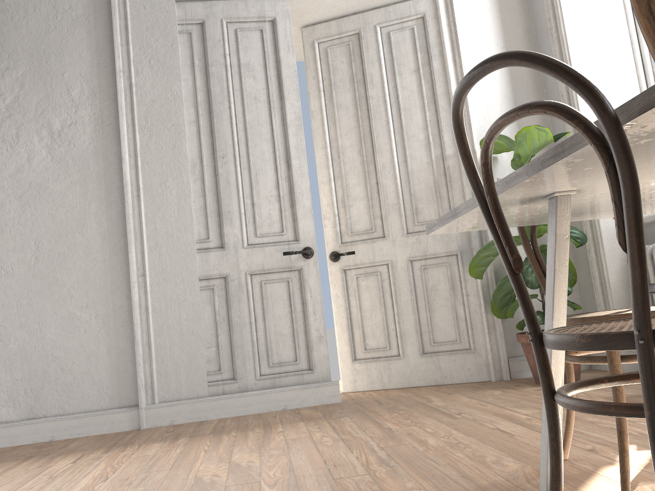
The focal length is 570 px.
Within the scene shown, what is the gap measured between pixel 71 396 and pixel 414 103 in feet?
9.93

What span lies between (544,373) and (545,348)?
0.16ft

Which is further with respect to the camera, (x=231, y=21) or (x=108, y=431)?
(x=231, y=21)

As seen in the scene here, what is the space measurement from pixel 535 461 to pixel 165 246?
261 centimetres

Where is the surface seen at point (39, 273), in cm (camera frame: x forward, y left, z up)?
(354, 179, -14)

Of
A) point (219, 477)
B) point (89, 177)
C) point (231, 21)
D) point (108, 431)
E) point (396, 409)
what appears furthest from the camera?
point (231, 21)

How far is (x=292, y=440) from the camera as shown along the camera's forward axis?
2584 mm

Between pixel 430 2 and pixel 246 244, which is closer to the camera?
pixel 246 244

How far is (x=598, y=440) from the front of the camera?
6.53 ft

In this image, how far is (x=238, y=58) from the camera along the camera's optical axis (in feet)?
12.9

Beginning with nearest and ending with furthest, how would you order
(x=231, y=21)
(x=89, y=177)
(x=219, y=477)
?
(x=219, y=477)
(x=89, y=177)
(x=231, y=21)

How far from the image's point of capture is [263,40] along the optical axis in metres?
3.97

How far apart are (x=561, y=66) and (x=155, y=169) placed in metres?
3.25

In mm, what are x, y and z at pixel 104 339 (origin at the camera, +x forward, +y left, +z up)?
(3531, 1388, -553)

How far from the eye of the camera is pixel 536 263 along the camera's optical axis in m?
1.86

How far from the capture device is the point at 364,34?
14.0ft

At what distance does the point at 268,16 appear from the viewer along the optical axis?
13.0ft

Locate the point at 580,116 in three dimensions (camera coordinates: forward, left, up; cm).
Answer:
(85, -38, 20)

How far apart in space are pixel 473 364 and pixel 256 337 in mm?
1470

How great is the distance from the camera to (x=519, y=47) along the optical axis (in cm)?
417

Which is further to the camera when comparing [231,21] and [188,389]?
[231,21]

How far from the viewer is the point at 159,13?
3.87 meters

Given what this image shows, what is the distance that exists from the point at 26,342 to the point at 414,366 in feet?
8.22
